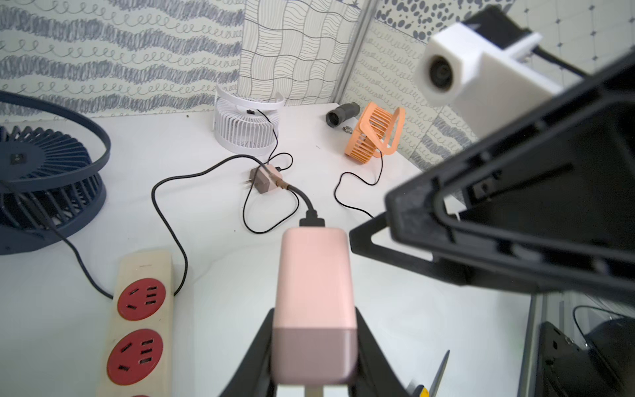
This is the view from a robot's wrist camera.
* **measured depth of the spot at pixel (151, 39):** 382mm
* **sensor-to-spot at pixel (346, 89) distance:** 779mm
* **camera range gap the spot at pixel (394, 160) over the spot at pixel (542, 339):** 275mm
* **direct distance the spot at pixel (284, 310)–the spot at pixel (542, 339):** 496mm
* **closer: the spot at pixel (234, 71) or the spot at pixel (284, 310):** The spot at pixel (284, 310)
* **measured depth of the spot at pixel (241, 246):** 306mm
